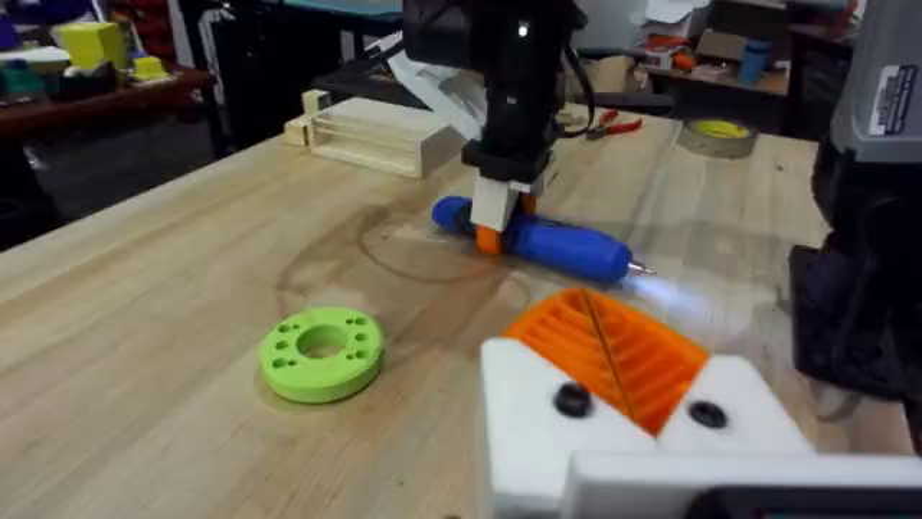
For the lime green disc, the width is 8.7cm.
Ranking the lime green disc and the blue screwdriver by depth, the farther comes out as the blue screwdriver.
